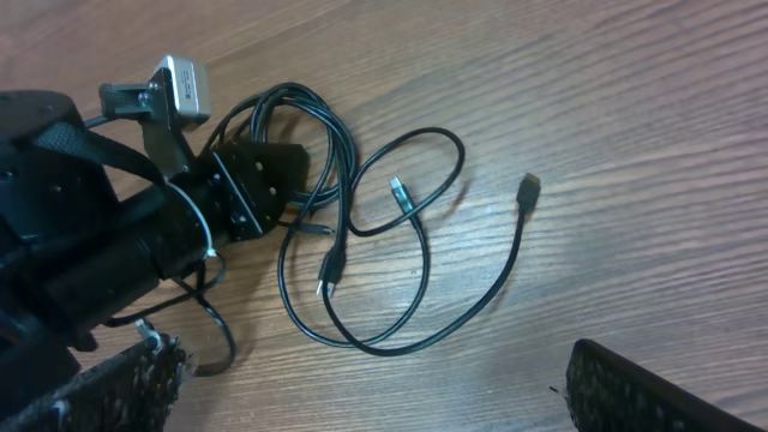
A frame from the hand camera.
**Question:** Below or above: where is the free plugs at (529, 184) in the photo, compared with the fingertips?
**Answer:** Above.

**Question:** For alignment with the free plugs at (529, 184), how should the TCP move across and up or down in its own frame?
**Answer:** Right 113 mm, then down 32 mm.

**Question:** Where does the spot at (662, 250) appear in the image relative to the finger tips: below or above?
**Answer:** Above.

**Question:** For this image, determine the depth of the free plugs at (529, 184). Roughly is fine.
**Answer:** 299 mm.

